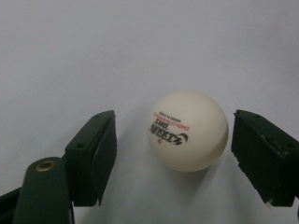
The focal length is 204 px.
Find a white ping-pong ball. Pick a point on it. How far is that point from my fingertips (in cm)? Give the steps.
Where the fingertips would meet: pixel (171, 125), depth ≈ 11.4 cm
White ping-pong ball: pixel (189, 131), depth ≈ 8.4 cm
Forward = object depth - fingertip depth = 8.4 - 11.4 = -3.0 cm
Right of the fingertips ≈ 0.5 cm
Down from the fingertips ≈ 0.0 cm
Total distance = sqrt(forward^2 + right^2 + down^2) = sqrt((-3.0)^2 + 0.5^2 + 0.0^2) = 3.0 cm
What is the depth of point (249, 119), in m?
0.08
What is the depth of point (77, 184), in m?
0.07
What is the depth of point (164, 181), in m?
0.11
